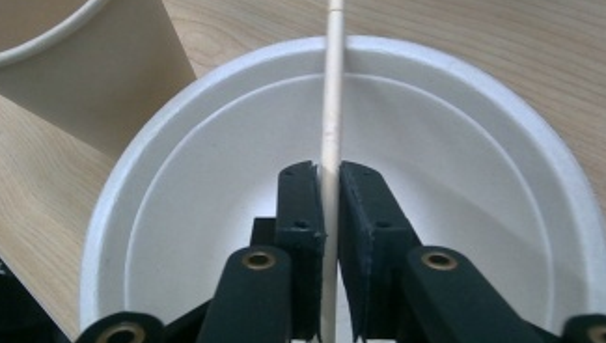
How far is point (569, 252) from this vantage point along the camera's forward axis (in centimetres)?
10.0

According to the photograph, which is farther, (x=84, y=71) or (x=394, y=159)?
(x=394, y=159)

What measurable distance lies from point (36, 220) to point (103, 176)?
36 millimetres

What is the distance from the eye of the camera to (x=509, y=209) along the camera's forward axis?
119mm

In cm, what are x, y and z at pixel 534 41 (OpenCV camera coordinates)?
(9.9, -5.6, 17.5)

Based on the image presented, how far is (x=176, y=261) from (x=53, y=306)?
0.069 m

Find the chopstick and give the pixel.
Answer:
(330, 86)

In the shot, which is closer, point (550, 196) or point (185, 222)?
point (550, 196)

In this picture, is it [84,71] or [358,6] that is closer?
[84,71]

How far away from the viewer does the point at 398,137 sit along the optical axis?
14.3 cm

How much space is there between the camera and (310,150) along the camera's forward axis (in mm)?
152

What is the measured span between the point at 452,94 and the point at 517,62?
73 millimetres

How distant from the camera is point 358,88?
13.7 cm

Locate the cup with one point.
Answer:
[38, 38]

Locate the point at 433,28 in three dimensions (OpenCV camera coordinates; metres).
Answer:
(0.060, -0.065, 0.186)

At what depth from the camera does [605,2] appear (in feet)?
0.582

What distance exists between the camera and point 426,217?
15.2cm

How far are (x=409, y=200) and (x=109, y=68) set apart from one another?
0.367ft

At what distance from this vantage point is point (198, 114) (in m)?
0.133
